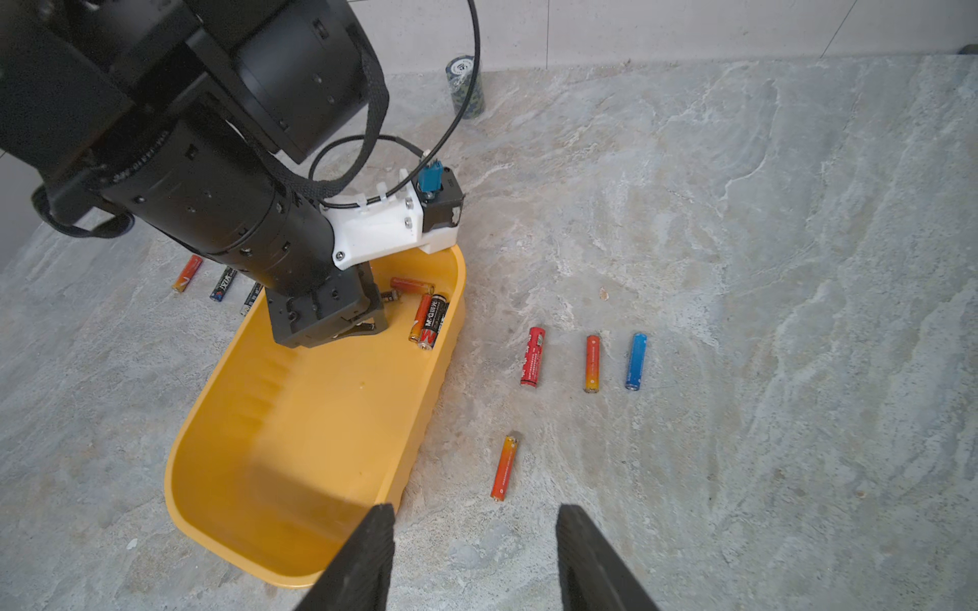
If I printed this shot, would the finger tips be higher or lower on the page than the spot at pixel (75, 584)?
higher
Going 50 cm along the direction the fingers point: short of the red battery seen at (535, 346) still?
nope
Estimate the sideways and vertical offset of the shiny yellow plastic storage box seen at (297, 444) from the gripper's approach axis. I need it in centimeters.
left by 15.5 cm and down by 13.3 cm
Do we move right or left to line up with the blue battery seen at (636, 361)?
right
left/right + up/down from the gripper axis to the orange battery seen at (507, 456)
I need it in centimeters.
right by 2.4 cm and down by 11.2 cm
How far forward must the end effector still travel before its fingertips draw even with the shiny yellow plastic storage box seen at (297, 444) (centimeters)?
approximately 16.0 cm
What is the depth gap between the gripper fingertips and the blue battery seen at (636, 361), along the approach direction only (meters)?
approximately 0.168 m
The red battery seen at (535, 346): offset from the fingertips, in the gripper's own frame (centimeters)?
right by 4.9 cm, down by 5.6 cm and forward by 18.5 cm
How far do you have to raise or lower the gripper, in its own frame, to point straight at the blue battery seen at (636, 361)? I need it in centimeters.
down by 5.8 cm
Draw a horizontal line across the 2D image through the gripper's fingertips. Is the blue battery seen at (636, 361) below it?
nope
